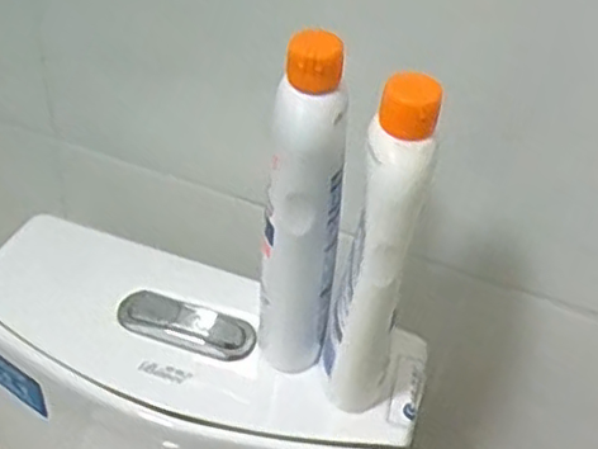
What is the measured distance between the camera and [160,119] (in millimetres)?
908

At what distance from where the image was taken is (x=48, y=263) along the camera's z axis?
69.9 cm

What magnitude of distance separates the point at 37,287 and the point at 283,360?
9.91 inches

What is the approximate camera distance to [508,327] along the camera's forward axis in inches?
29.05

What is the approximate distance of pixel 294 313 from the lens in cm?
56.1

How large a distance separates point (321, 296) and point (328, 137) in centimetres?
13.3

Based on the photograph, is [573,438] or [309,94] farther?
[573,438]

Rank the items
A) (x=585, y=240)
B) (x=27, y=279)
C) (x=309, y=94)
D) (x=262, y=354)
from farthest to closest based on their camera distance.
(x=585, y=240)
(x=27, y=279)
(x=262, y=354)
(x=309, y=94)

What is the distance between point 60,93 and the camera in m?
0.76

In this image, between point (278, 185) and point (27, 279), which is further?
point (27, 279)

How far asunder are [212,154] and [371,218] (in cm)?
57.2

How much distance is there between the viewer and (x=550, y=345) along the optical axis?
0.74 m

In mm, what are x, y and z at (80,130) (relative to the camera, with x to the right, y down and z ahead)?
(-223, -96, 830)

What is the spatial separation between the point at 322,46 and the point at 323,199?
0.10 m

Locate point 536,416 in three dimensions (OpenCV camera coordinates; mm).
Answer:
(221, 178, 762)

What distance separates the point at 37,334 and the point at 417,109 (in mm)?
469

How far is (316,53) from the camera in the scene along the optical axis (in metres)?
0.44

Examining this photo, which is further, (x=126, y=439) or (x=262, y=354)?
(x=126, y=439)

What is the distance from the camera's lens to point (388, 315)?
504mm

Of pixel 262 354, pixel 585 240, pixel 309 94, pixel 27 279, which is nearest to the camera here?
pixel 309 94

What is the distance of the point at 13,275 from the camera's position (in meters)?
0.68

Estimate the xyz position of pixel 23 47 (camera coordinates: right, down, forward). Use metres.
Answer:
(-0.220, -0.141, 0.648)

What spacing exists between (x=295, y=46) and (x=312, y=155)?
0.06 meters
